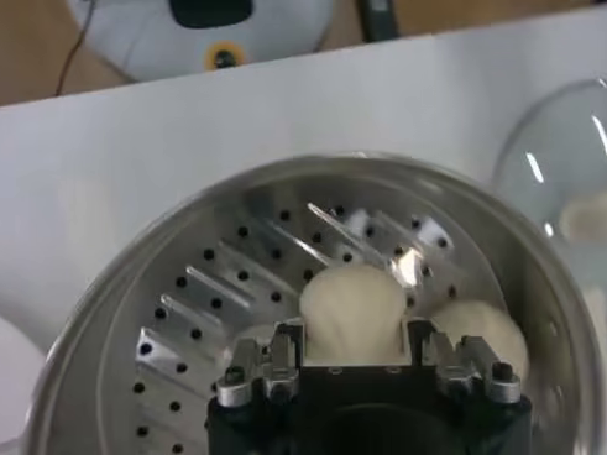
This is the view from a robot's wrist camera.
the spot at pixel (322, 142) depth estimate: 40.6 cm
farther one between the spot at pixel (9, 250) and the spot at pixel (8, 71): the spot at pixel (8, 71)
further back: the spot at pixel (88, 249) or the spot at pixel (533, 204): the spot at pixel (533, 204)
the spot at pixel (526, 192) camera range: 44.3 cm
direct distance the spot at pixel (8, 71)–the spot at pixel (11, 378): 96.0 cm
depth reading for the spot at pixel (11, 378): 37.5 cm
